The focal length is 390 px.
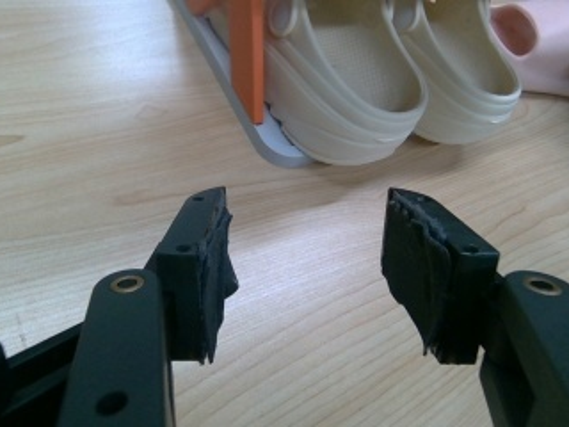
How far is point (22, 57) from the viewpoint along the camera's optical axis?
0.757 ft

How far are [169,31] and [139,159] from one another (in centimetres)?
12.2

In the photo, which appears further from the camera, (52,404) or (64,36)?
(64,36)

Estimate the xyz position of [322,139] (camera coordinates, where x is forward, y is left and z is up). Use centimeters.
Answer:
(23.8, -2.3, 4.5)

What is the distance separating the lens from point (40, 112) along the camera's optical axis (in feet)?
0.711

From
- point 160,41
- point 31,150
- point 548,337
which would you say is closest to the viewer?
point 548,337

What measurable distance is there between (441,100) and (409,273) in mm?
219

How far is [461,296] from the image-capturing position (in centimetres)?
7.7

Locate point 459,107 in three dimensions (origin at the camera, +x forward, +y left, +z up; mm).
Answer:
(274, -122, 74)

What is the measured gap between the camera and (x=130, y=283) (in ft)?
0.236

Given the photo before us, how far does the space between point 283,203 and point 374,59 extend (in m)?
0.121

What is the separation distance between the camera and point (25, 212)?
187 millimetres

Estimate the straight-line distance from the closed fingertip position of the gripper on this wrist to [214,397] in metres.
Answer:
0.108

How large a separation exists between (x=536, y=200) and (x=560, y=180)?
0.175ft

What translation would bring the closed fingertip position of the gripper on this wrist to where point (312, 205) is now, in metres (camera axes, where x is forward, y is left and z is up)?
(0.140, -0.013, 0.013)

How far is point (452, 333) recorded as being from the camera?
0.265 ft

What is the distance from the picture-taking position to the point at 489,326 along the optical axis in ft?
0.252

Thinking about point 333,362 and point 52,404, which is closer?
point 52,404

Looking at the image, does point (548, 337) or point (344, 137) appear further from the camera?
point (344, 137)

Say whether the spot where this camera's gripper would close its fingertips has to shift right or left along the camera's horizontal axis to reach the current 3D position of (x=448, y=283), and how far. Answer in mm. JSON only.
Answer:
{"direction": "right", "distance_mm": 27}

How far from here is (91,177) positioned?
0.209m

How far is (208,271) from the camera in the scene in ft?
0.260

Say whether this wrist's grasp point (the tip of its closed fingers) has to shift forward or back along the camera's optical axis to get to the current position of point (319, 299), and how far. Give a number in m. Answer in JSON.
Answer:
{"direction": "forward", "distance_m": 0.108}

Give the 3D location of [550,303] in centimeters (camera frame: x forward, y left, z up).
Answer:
(6.6, -4.4, -1.5)

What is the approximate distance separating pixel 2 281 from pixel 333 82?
19.5cm

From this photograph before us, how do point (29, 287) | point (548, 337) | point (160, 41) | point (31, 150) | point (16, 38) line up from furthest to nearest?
point (160, 41)
point (16, 38)
point (31, 150)
point (29, 287)
point (548, 337)

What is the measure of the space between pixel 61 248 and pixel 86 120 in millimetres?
84
